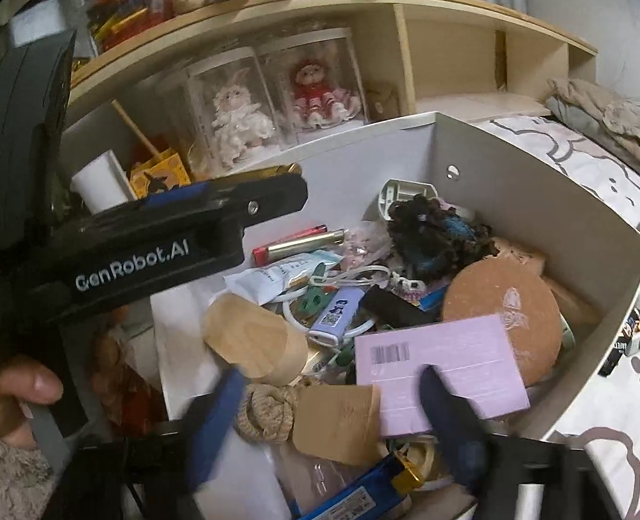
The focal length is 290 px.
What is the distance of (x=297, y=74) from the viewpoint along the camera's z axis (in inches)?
18.80

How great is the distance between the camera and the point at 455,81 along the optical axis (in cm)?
71.3

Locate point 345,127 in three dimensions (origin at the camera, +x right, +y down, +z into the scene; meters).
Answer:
(0.045, -0.249, 0.510)

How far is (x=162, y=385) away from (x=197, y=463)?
52 mm

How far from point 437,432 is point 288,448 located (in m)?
0.107

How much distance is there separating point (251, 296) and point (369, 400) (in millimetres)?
134

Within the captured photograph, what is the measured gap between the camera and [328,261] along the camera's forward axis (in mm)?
257

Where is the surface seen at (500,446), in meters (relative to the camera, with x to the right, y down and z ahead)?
(0.050, 0.050, 0.057)

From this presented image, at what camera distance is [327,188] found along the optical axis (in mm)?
283

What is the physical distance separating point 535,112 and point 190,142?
2.768ft

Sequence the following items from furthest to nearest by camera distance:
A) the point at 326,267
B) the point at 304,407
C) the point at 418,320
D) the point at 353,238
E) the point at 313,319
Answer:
1. the point at 353,238
2. the point at 326,267
3. the point at 313,319
4. the point at 418,320
5. the point at 304,407

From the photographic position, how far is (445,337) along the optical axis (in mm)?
157

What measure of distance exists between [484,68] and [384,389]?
105.4cm

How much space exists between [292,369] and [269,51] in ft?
1.585

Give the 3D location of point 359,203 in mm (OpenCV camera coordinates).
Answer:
(42, -61, 312)

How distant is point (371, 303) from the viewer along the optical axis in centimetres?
21.6

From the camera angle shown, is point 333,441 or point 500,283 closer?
point 333,441

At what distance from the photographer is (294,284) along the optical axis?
24.2 centimetres

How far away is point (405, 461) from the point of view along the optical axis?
107 millimetres

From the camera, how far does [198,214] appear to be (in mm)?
72

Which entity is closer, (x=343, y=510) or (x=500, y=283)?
(x=343, y=510)

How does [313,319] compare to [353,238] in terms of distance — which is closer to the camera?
[313,319]

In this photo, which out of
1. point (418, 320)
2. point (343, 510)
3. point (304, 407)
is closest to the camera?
point (343, 510)
